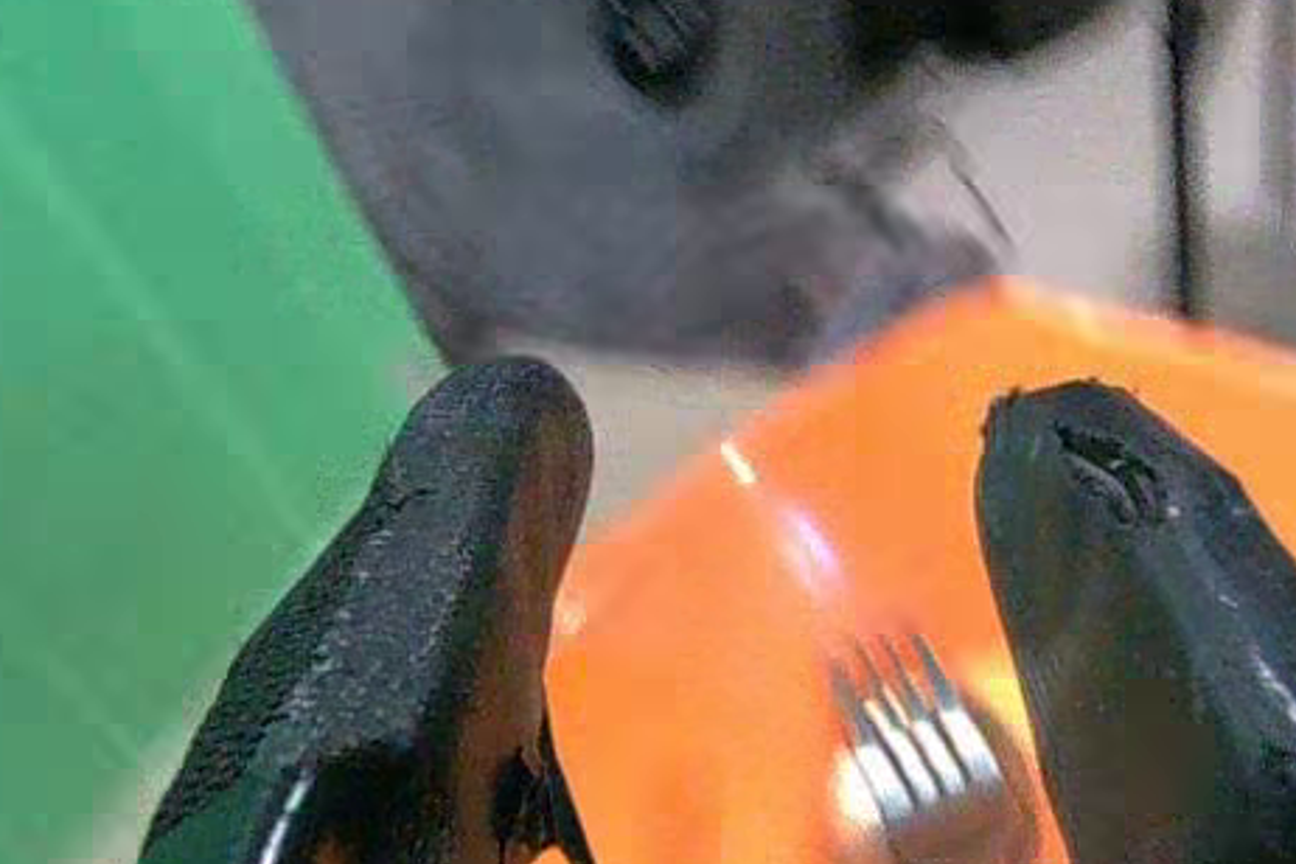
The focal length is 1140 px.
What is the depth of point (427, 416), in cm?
8.8
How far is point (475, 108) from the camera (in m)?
0.625
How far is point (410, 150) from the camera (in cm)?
61.4
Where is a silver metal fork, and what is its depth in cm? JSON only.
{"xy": [929, 761], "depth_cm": 21.2}
